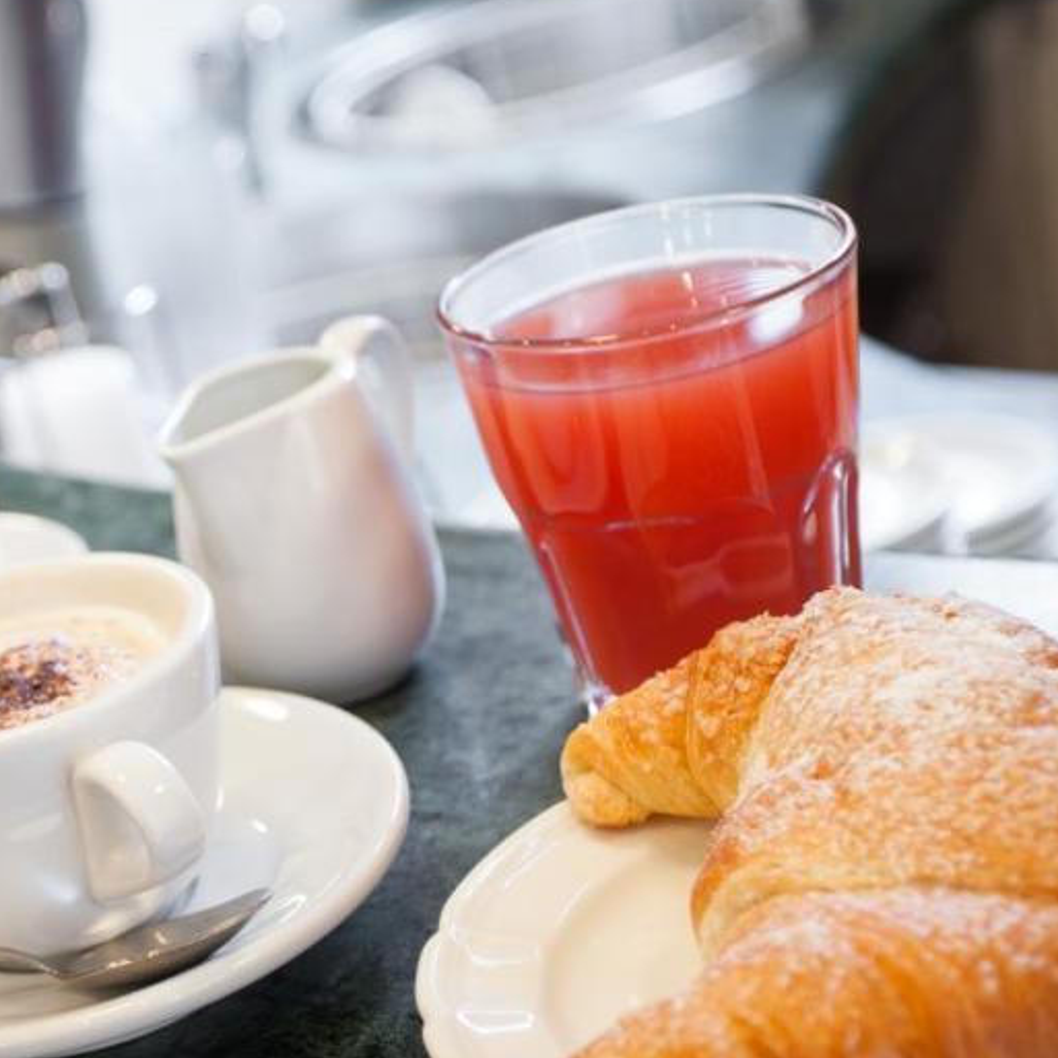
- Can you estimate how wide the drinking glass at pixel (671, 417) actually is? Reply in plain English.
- Just about 8 cm.
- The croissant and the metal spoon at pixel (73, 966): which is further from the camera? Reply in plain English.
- I think the metal spoon.
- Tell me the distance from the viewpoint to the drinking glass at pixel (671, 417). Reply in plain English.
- 84 cm.
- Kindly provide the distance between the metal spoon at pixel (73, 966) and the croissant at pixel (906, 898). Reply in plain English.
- It's about 18 cm.
